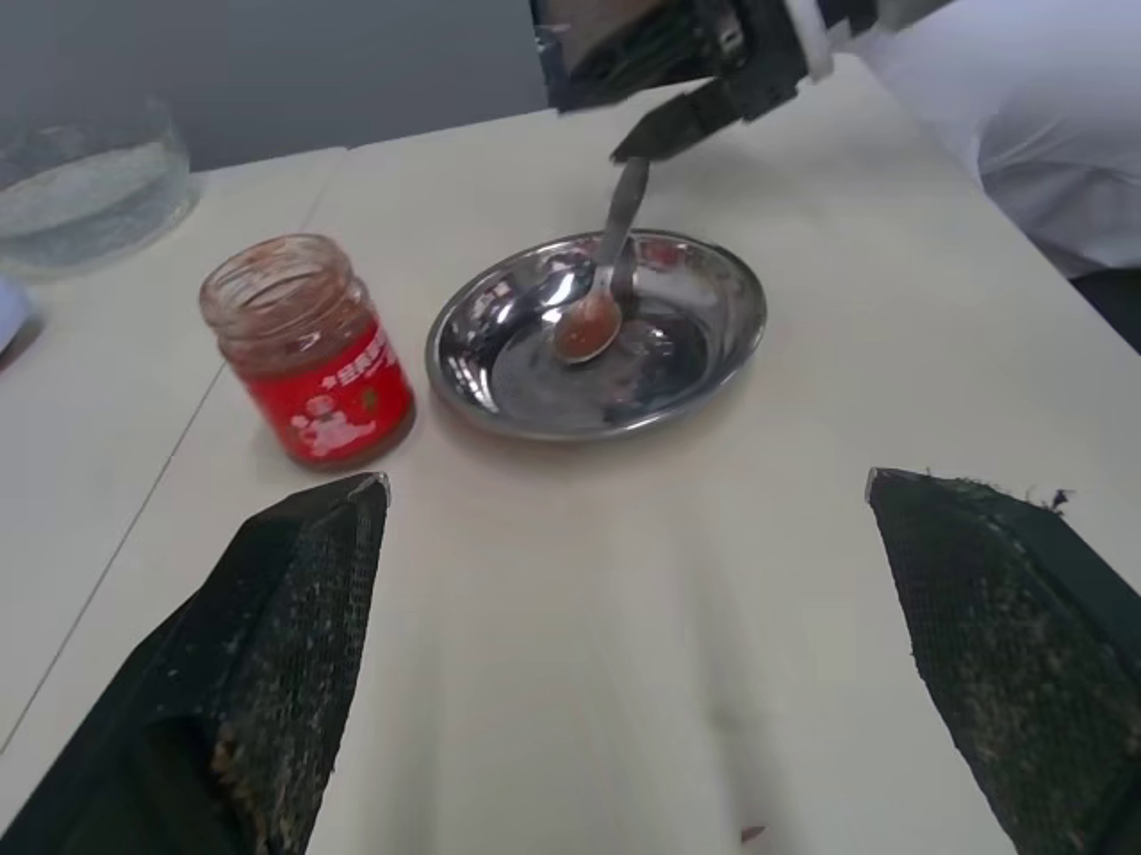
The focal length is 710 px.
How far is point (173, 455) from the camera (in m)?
0.321
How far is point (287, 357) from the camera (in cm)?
24.5
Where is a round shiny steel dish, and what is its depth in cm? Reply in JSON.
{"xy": [696, 348], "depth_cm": 29.2}
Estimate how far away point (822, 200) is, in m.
0.367
